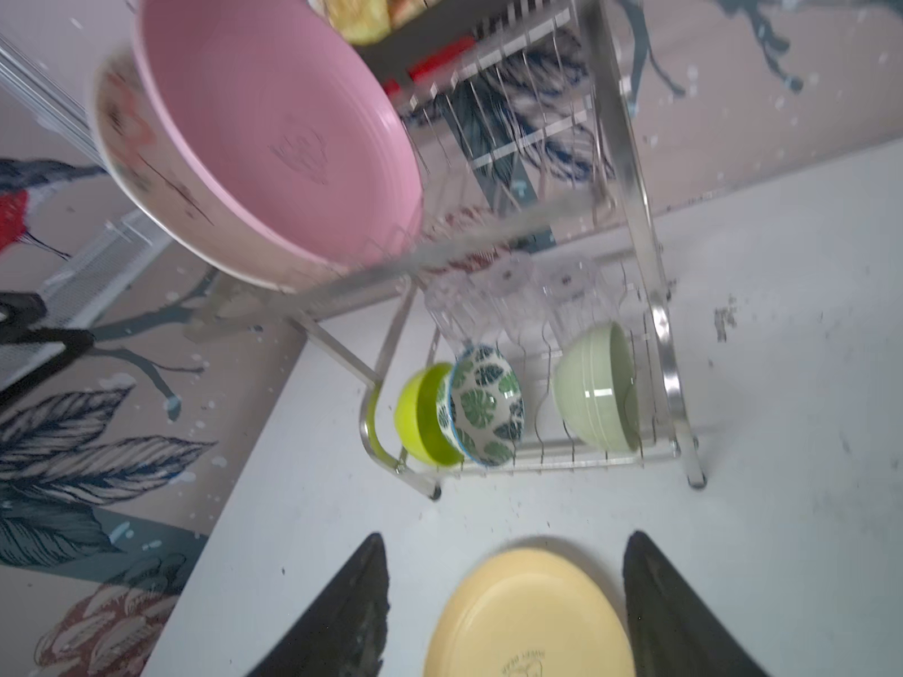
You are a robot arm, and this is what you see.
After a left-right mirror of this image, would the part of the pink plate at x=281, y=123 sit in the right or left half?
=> right
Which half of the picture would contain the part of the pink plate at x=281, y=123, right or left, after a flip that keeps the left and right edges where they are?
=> left
